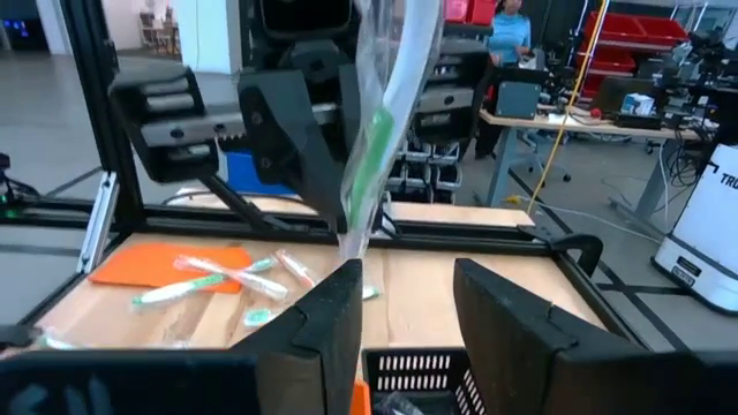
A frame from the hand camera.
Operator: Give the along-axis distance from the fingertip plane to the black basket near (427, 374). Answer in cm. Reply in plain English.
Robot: Measured along the approach axis, the fingertips are short of the black basket near (427, 374) by 20.3 cm.
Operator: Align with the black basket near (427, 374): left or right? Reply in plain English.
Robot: With the gripper as reference, the black basket near (427, 374) sits to the right.
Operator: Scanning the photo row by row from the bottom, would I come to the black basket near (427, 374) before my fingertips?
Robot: Yes.
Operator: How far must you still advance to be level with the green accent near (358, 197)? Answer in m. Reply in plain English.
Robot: Depth-wise, along the approach, the green accent near (358, 197) lies in front of the fingers by 0.024 m.
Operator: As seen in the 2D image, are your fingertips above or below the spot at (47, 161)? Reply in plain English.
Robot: The fingertips appear below the spot at (47, 161) in the 2D image.
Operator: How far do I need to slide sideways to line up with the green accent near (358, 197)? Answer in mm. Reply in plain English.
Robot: The TCP must translate sideways to align with the green accent near (358, 197), by 15 mm to the left.
